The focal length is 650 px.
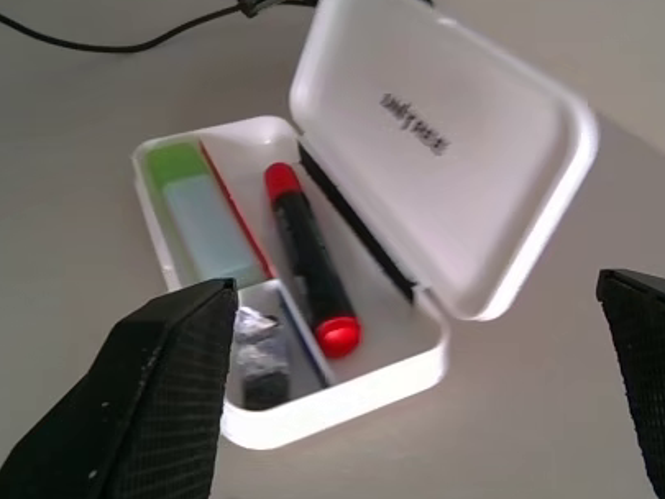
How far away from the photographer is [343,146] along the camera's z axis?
31.9cm

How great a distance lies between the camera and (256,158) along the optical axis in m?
0.363

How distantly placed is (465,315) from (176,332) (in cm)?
17.2

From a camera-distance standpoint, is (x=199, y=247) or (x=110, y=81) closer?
(x=199, y=247)

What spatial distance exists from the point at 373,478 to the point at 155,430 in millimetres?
157

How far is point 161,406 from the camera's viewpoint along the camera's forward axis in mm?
71

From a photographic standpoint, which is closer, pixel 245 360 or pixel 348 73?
pixel 245 360

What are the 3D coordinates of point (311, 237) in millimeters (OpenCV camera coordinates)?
(-9, -5, 280)

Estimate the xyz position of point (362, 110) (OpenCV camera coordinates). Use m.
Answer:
(0.014, -0.066, 0.308)

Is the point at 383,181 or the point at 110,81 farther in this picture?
the point at 110,81

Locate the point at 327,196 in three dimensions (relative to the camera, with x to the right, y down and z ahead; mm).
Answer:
(-2, -27, 323)

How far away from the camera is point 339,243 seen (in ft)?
0.994

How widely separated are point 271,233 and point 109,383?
24.4 cm

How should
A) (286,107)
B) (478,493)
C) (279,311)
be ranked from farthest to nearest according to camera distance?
(286,107) → (279,311) → (478,493)

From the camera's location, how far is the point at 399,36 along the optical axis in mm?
279

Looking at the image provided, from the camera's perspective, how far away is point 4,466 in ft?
0.206

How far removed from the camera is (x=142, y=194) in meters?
0.315

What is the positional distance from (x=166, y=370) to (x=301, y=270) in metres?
0.194

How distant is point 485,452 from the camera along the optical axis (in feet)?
0.708

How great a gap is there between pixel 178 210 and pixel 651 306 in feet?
0.779

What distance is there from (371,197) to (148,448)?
0.235 meters

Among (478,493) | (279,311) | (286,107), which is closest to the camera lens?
(478,493)

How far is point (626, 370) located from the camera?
93 millimetres
